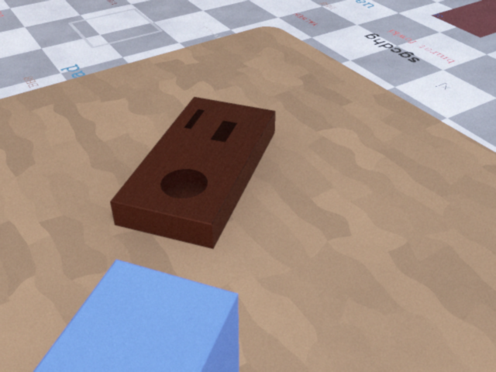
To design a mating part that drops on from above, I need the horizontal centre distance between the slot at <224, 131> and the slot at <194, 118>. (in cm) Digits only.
2.1
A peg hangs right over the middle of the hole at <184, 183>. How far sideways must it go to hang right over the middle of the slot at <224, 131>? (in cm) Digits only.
4.8
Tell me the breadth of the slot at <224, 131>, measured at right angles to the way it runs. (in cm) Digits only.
0.8
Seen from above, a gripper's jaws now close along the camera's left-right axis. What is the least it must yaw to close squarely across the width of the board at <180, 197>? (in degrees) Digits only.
18
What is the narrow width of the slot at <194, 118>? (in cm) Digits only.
0.4
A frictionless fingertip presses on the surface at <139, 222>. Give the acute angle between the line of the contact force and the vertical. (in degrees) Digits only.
90
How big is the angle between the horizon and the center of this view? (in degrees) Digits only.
39
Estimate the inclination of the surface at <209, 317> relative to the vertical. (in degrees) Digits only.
90
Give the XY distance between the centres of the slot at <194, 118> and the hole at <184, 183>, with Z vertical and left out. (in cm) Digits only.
5.7
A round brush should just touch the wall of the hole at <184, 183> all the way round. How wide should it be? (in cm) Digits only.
2.3
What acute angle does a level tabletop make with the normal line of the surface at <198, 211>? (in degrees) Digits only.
90
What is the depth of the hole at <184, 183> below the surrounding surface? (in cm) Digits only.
0.9
